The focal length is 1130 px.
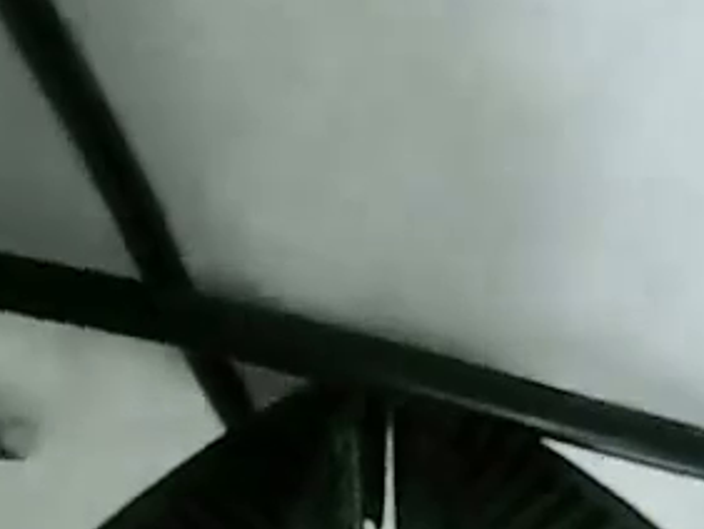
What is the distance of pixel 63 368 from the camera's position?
128mm

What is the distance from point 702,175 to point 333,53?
35 millimetres

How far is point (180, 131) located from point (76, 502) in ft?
0.189

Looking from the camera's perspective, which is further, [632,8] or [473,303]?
[473,303]

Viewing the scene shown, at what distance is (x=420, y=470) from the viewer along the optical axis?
0.380 feet

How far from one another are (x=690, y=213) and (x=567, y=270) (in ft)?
0.043

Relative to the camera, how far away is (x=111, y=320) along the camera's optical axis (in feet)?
0.391

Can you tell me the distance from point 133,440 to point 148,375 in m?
0.011

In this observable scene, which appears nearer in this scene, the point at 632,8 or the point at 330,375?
the point at 632,8

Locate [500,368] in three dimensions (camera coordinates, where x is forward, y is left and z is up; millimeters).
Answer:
(120, -16, -11)

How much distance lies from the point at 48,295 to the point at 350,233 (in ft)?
0.107

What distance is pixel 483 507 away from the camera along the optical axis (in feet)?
0.347

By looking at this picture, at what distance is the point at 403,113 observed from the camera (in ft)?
0.333

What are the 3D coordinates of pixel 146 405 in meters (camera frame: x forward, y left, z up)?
(0.130, 0.023, -0.016)

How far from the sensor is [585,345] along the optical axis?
0.383ft

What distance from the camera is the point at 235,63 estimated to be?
0.101 metres

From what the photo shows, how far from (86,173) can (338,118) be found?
26mm

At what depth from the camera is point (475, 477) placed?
110mm

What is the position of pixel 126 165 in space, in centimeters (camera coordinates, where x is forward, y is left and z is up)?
(11.0, 2.2, 0.9)

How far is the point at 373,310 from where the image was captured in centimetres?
11.7
